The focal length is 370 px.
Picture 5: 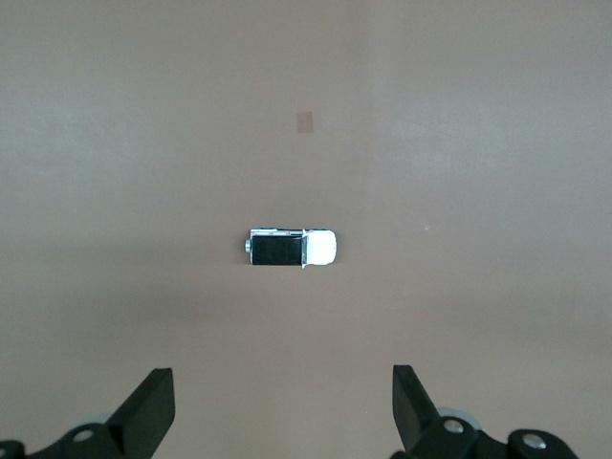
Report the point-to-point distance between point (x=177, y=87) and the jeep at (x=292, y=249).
285 mm
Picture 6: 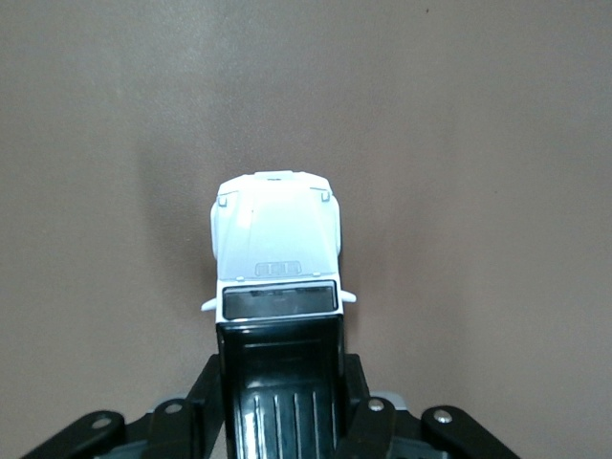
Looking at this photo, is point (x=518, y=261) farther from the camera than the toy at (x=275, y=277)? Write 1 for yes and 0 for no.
1
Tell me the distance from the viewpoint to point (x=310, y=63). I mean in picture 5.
533 mm
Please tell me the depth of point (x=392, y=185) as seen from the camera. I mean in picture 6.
174 mm
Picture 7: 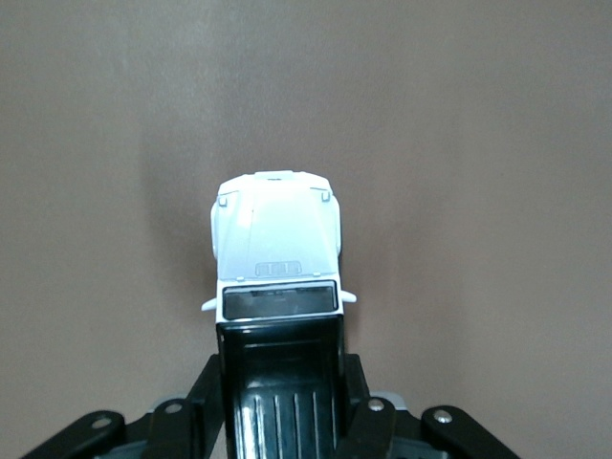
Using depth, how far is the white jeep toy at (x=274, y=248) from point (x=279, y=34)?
97 mm
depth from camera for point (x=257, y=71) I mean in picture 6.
164 mm
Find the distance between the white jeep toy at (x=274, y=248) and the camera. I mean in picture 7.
138 mm
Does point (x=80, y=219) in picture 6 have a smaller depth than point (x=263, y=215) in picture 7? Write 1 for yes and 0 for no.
0
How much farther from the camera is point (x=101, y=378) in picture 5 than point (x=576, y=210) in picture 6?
402 mm
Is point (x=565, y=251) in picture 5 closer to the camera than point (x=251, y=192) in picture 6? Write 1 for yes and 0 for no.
0
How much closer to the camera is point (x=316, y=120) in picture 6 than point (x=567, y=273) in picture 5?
422 mm
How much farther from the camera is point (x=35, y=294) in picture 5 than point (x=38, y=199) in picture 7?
402 mm
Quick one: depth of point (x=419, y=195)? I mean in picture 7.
175 mm
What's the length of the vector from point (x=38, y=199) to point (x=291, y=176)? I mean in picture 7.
112 mm
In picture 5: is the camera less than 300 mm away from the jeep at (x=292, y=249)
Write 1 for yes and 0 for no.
0
